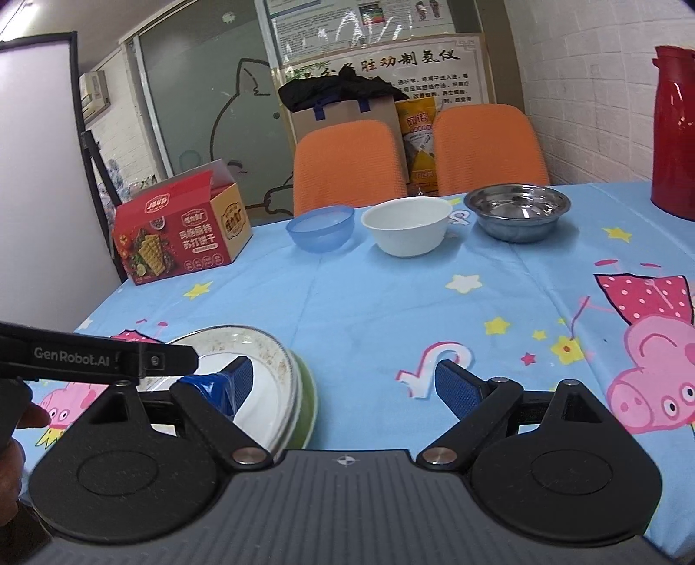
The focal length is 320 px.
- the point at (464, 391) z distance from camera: 4.1 in
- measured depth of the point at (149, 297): 18.1 in
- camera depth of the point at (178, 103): 54.3 in
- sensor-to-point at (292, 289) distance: 14.9 in
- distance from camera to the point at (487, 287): 11.8 in
